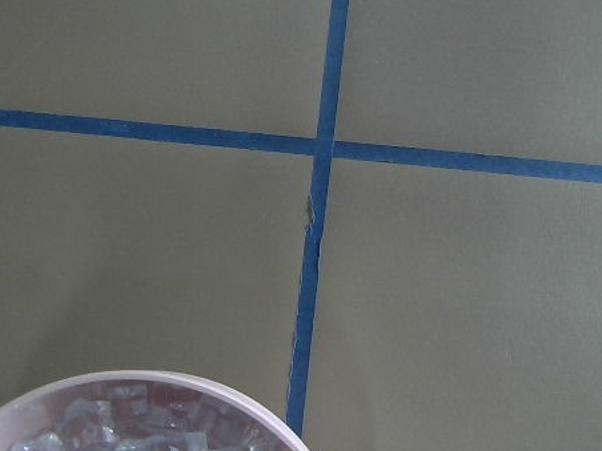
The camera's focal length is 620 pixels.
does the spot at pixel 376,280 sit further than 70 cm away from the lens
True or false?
False
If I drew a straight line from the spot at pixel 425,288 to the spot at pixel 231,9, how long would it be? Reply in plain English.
Looks like 20 cm.
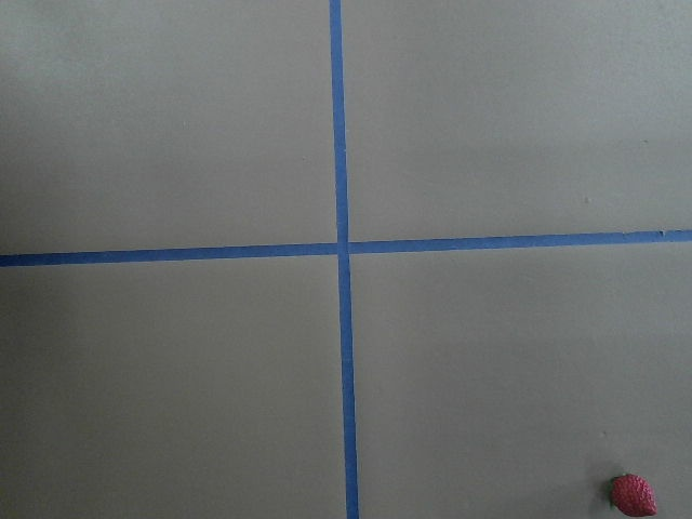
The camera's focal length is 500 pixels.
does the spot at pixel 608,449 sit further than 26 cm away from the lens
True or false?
True
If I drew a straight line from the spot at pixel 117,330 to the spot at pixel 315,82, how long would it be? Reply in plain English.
Looks like 27 cm.
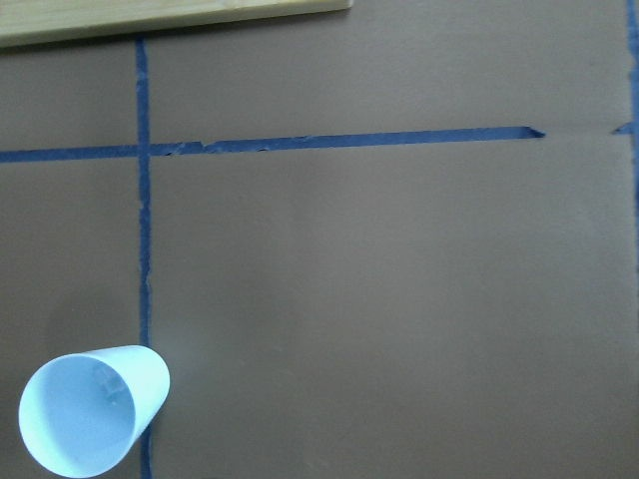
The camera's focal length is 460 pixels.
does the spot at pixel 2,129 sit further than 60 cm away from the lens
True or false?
False
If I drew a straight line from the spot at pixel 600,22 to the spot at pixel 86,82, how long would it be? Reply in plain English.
Looks like 42 cm.
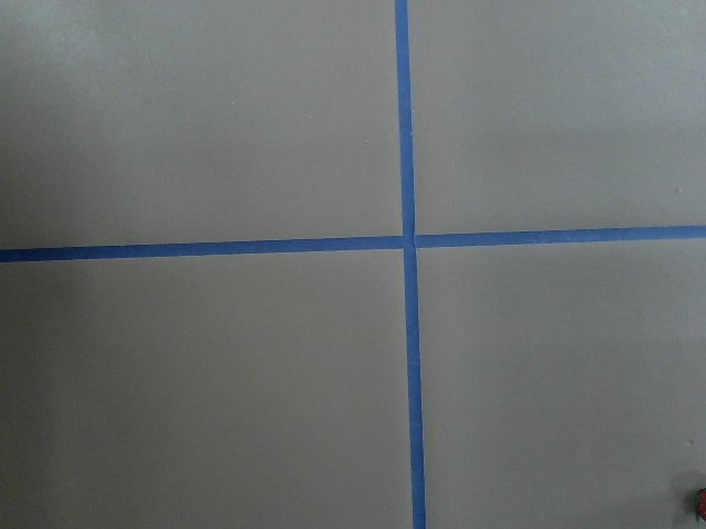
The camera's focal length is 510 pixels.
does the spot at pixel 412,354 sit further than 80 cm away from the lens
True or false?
False
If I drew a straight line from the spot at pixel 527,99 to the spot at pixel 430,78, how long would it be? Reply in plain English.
Looks like 8 cm.
